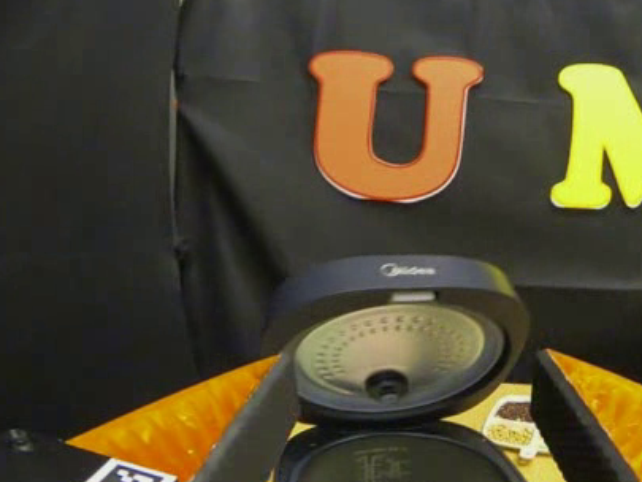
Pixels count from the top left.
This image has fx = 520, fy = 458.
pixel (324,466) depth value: 18.6 in
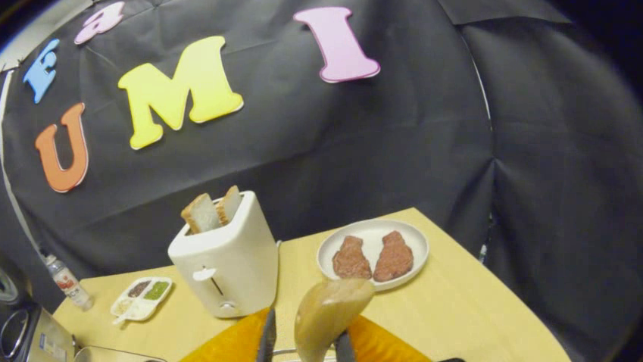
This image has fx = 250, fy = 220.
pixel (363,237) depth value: 19.0 in
